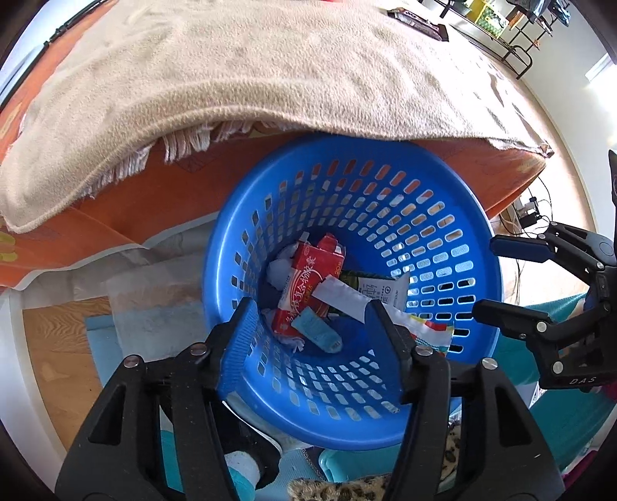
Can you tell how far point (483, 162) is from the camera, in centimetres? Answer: It's roughly 21.8 cm from the lens.
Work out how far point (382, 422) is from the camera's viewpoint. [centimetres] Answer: It's roughly 13.6 cm from the lens.
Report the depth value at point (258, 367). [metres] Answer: Point (258, 367) sits about 0.150 m away.
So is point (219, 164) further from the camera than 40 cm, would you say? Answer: No.
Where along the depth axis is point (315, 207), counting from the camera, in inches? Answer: Its depth is about 11.0 in.
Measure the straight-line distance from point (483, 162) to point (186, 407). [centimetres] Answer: My estimate is 33.0 cm.
